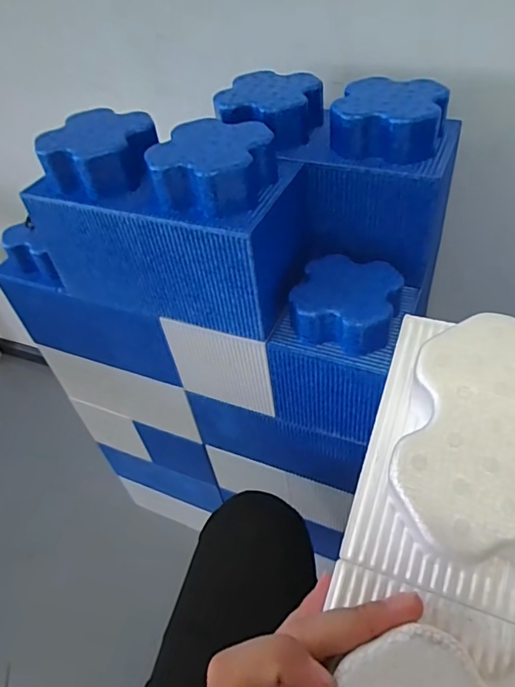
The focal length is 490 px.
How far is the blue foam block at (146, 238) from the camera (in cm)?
59.3
